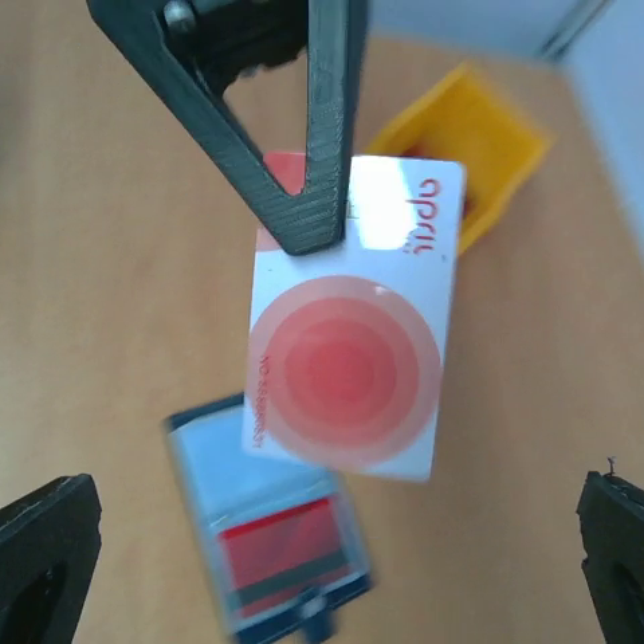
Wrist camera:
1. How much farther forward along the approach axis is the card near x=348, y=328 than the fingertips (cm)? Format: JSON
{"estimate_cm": 5}
